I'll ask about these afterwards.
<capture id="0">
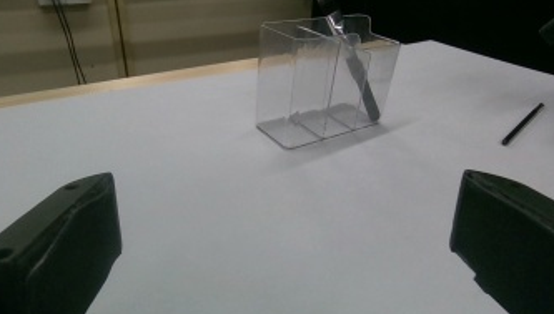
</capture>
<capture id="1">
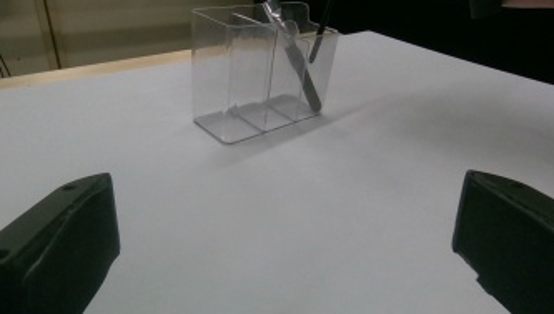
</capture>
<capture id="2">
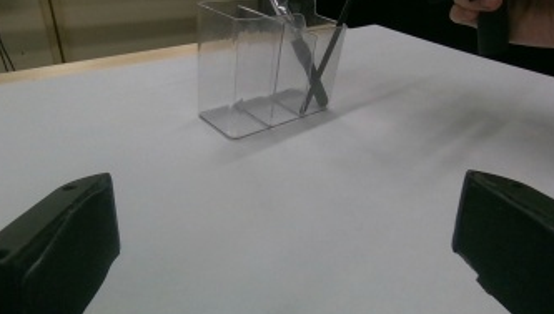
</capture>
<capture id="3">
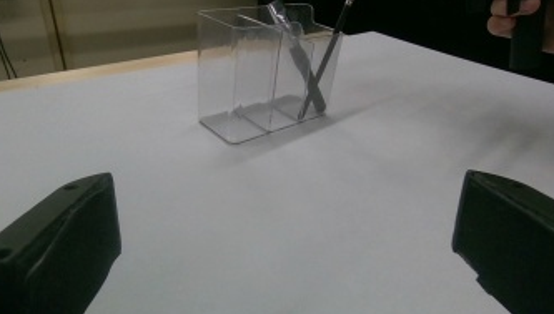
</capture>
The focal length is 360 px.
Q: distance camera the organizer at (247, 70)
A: Roughly 28.1 cm.
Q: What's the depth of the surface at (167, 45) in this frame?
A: Roughly 163.6 cm.
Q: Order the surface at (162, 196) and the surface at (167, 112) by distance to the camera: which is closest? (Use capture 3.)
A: The surface at (162, 196).
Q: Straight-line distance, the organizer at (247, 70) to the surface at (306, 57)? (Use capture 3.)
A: Roughly 6.5 cm.
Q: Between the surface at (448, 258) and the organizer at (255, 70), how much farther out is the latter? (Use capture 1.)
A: Roughly 5.6 cm.
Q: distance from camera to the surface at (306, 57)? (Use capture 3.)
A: Roughly 32.0 cm.
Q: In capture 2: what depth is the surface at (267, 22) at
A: Roughly 26.7 cm.
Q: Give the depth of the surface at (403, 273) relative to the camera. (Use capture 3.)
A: Roughly 21.7 cm.
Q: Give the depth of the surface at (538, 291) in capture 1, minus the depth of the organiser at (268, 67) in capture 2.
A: -21.7 cm.
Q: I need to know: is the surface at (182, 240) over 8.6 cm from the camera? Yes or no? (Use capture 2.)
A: Yes.
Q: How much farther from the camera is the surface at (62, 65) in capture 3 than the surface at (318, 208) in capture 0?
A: 107.4 cm.
